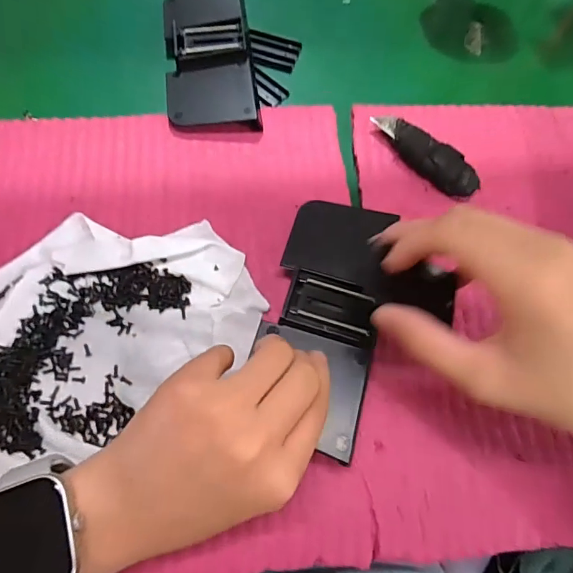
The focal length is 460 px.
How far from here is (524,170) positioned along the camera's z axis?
36.5cm

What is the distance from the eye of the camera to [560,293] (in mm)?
187

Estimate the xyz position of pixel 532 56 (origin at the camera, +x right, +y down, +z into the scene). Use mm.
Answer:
(230, -216, 416)

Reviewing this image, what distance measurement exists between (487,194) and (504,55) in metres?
0.17

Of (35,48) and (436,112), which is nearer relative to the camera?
(436,112)

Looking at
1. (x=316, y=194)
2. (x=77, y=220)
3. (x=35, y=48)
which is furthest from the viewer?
(x=35, y=48)

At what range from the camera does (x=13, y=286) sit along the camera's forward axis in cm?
30.0

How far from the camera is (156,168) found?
345 mm

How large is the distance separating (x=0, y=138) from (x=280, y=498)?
332 mm

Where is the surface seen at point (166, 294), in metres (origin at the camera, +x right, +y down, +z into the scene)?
(-0.081, 0.005, 0.305)

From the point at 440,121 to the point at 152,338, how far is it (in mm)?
287

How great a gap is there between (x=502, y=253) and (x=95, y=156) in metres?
0.29

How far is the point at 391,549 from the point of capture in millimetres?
271

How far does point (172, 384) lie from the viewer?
0.21 m

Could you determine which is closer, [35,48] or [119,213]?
[119,213]

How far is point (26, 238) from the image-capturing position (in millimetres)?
317

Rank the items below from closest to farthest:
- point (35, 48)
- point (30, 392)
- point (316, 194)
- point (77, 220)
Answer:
point (30, 392), point (77, 220), point (316, 194), point (35, 48)

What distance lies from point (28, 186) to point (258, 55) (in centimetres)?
22.2

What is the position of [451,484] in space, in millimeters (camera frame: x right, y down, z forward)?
(98, 117, 287)

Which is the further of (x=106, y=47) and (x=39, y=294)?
(x=106, y=47)

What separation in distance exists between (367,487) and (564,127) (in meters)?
0.34

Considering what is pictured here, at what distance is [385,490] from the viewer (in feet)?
0.93

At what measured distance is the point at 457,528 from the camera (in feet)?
0.92
